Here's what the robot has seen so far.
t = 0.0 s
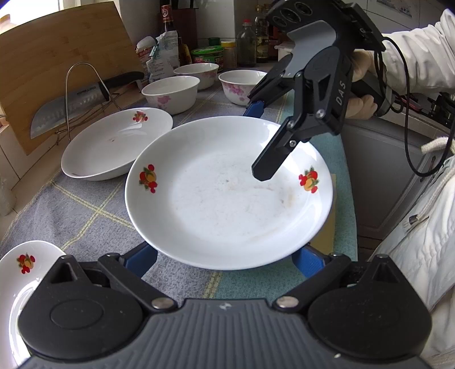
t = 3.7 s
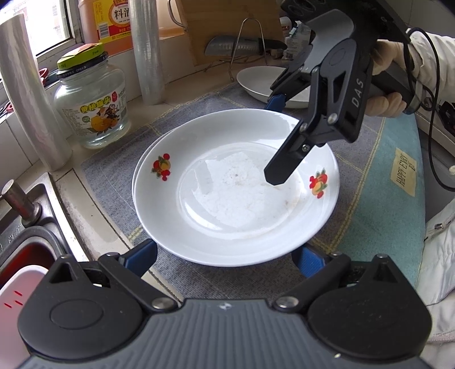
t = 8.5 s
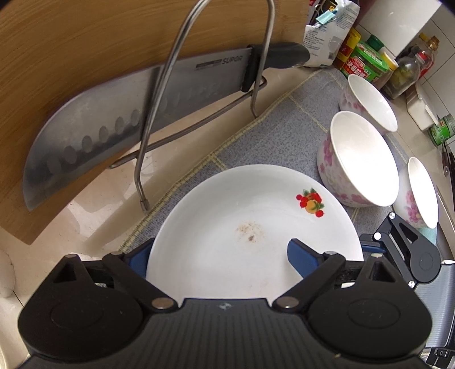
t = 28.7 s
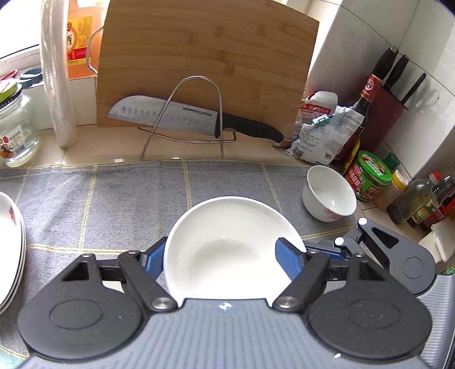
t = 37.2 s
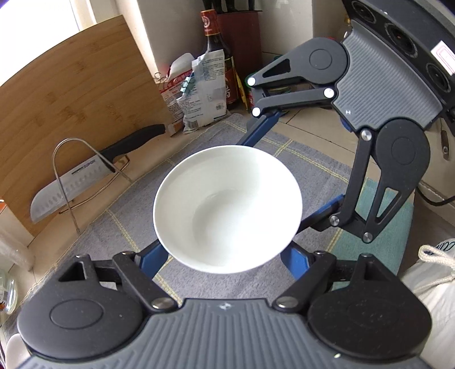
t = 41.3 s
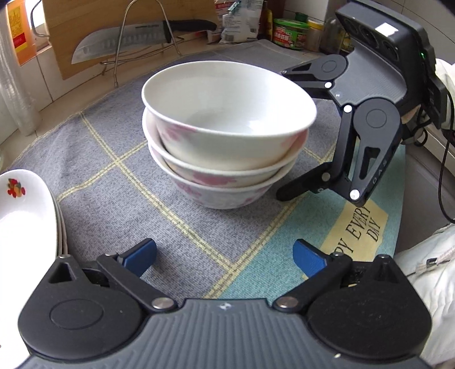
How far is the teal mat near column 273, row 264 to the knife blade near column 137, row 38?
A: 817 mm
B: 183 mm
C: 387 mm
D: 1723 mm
C
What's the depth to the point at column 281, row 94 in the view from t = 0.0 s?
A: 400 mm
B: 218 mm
B
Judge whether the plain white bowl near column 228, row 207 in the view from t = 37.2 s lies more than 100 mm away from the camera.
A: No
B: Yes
B
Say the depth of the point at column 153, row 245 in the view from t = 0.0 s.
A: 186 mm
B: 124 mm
B
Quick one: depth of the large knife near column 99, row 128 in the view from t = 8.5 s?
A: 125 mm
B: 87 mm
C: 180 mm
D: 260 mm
B
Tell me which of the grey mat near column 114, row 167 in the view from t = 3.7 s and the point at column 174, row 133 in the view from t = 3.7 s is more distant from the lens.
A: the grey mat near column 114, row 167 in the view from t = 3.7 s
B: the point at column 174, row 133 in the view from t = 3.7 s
A
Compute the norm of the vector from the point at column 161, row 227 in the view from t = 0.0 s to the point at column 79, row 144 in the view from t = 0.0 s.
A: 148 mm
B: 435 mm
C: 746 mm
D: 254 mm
D
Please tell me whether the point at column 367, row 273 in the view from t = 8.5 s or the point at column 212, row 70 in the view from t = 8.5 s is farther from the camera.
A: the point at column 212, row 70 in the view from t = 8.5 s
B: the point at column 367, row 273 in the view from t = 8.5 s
A
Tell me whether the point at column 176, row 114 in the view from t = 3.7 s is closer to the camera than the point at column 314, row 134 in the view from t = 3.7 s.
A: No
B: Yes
A
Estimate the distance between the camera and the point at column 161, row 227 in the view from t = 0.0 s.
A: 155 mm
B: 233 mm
A
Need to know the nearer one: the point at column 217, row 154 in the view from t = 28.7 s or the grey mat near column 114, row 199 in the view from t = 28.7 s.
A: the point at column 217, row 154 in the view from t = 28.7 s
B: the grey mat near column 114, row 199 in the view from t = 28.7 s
B
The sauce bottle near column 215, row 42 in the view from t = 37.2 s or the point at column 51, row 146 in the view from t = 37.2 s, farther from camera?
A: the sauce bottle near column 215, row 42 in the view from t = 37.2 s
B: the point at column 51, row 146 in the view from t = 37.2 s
A
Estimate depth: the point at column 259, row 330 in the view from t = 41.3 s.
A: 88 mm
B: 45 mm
B
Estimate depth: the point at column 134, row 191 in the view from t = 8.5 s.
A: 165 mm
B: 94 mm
A
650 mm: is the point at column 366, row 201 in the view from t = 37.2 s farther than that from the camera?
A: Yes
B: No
B
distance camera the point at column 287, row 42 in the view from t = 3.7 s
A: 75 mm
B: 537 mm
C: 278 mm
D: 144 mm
B
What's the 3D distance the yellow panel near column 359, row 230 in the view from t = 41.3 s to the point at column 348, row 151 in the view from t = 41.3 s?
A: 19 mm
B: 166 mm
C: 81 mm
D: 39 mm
C
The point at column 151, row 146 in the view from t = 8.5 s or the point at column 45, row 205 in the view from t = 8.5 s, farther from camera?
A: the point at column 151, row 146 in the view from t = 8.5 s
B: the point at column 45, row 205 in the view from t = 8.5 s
A
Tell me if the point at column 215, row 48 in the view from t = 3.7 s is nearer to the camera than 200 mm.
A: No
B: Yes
A
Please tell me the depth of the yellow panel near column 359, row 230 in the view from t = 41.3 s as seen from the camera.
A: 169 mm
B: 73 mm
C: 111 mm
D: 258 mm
A
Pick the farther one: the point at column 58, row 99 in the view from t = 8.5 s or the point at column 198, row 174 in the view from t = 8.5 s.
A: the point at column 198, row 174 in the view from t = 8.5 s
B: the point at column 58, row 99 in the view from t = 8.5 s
A
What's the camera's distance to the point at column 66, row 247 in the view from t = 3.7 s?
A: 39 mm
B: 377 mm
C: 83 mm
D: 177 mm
D
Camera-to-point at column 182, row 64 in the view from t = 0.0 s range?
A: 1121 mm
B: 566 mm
B
